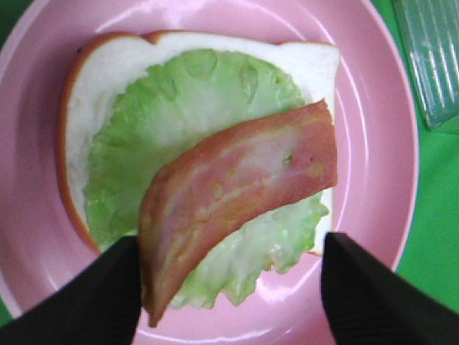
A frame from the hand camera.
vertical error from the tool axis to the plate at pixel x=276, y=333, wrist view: Down by 9 cm
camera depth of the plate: 21 cm
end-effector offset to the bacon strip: Right by 1 cm, up by 1 cm, forward by 6 cm
